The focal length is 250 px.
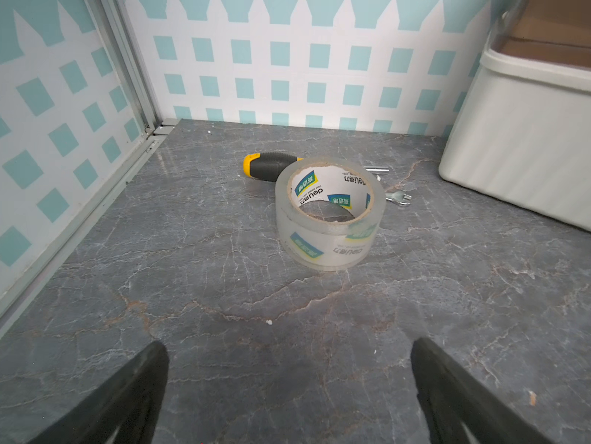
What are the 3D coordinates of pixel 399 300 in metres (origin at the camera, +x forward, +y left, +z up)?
(0.216, -0.089, -0.062)

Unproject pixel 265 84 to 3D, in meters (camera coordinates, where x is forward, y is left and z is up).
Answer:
(0.397, 0.049, 0.210)

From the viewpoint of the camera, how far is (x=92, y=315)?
195 millimetres

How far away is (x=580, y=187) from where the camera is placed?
0.25 metres

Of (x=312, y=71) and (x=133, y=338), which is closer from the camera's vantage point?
(x=133, y=338)

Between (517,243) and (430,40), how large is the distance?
0.28 meters

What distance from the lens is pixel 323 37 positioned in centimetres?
35.3

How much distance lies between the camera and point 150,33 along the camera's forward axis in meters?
0.36

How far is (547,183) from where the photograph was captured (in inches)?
10.19

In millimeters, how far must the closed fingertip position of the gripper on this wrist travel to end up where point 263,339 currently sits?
103

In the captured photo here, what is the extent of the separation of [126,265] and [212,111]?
30.3 cm

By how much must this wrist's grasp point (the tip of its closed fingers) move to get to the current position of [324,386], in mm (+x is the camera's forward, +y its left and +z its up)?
(76, -22, -57)

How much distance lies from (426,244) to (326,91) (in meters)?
0.27

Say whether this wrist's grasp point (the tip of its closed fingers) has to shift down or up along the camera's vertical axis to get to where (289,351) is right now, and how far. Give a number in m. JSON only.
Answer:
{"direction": "down", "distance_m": 0.041}

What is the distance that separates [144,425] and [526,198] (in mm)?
373

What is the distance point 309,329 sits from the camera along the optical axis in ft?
0.65

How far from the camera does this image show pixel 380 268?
0.23m

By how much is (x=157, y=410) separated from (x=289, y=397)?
0.321 feet

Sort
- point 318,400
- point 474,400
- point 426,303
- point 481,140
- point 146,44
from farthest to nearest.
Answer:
point 146,44 → point 481,140 → point 426,303 → point 318,400 → point 474,400

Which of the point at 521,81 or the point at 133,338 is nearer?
the point at 133,338

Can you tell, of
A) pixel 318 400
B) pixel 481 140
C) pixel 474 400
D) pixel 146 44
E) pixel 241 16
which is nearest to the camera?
pixel 474 400

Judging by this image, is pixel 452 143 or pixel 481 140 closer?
pixel 481 140

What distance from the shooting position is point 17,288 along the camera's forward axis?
0.23 meters

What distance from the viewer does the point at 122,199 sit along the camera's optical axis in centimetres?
28.3

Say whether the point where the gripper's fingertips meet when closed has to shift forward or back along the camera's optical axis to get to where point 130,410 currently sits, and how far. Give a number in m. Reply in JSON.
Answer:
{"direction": "back", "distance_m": 0.018}

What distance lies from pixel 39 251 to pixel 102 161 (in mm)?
142

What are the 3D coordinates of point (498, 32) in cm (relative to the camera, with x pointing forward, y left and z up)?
(23.3, -18.9, 16.6)
